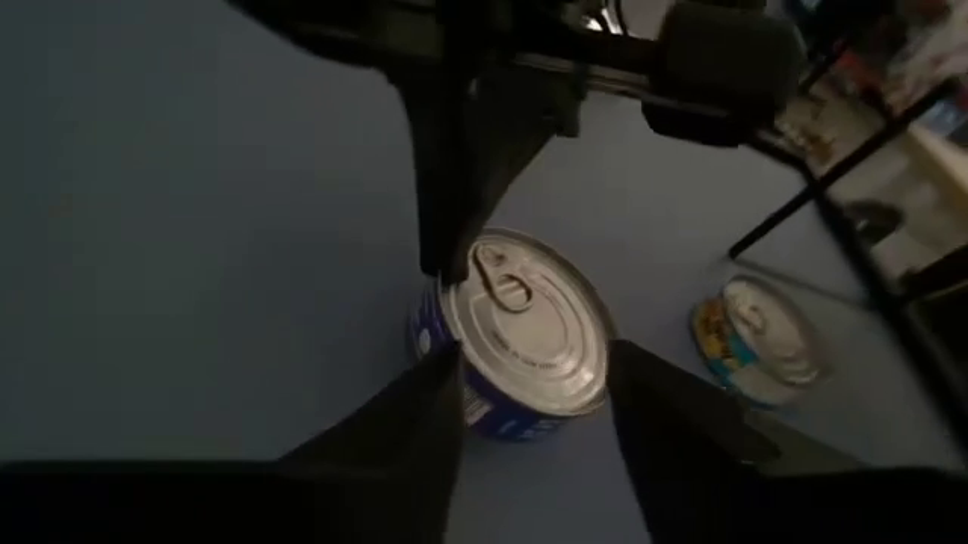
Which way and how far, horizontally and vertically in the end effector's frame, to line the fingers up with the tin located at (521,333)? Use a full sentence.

It's 2 millimetres to the right and 31 millimetres down in the gripper's frame.

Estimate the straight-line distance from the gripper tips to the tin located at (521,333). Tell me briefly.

About 78 millimetres straight-line.

